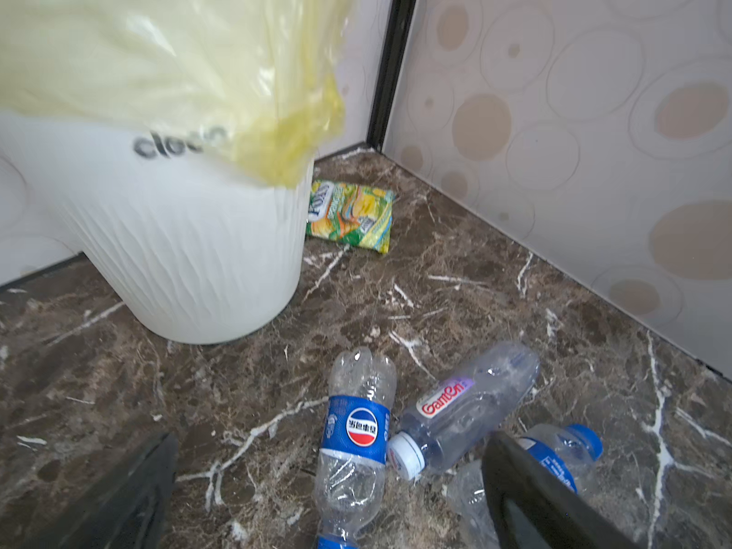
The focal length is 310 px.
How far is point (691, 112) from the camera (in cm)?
36.1
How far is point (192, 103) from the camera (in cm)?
15.0
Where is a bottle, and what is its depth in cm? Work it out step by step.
Position in the image: (349, 481)
Endpoints: (320, 445), (385, 453)
Apparent size = sqrt((385 - 320)^2 + (453 - 445)^2) = 65 px
Physical size ≈ 5.3 cm
Depth = focal length * physical size / apparent size = 310 * 5.3 / 65 = 25.3 cm
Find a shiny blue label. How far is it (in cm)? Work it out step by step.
Position in the image: (358, 420)
Endpoints: (325, 423), (388, 435)
Apparent size = sqrt((388 - 325)^2 + (435 - 423)^2) = 64 px
Physical size ≈ 5.4 cm
Depth = focal length * physical size / apparent size = 310 * 5.4 / 64 = 26.2 cm
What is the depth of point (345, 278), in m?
0.423
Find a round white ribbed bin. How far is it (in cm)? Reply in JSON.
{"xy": [191, 237], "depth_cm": 22.1}
